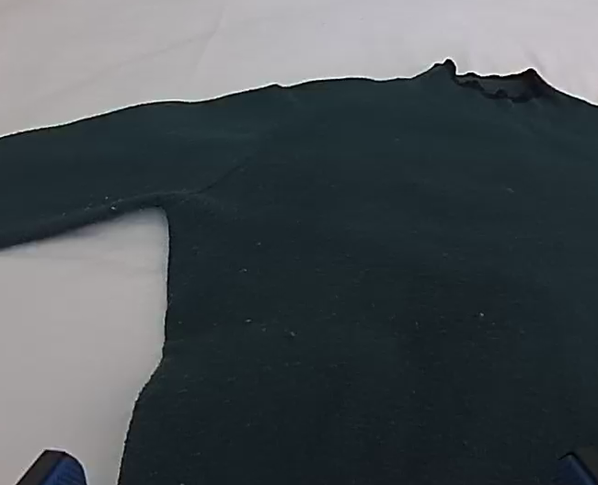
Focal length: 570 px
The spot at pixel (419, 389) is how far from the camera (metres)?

~0.251 metres

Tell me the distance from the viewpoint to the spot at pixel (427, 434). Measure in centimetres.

~23.2 centimetres

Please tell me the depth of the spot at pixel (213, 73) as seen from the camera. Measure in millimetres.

~520 millimetres

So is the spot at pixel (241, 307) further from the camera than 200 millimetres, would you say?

Yes

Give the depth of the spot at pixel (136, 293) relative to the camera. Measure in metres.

~0.310 metres

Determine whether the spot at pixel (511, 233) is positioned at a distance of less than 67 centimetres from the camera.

Yes

